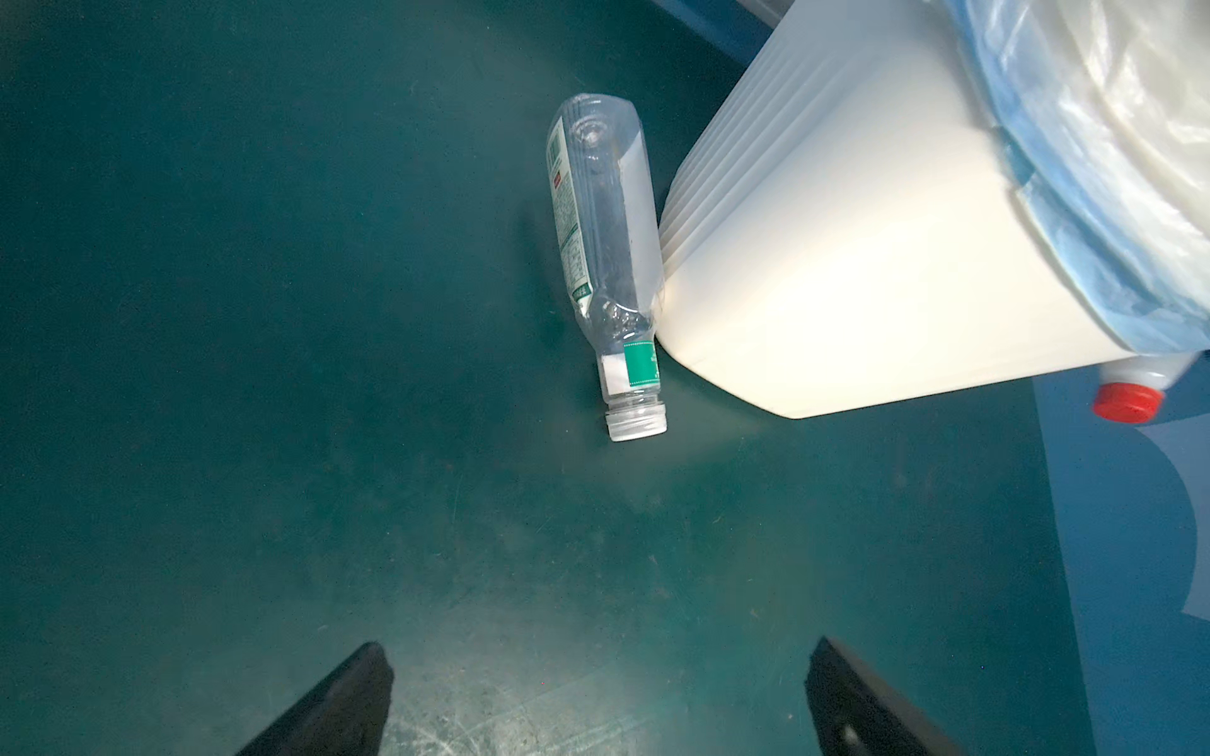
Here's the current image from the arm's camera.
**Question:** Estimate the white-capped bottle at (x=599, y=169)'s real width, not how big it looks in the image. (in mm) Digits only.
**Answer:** 65

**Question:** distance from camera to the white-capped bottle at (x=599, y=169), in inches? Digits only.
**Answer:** 10

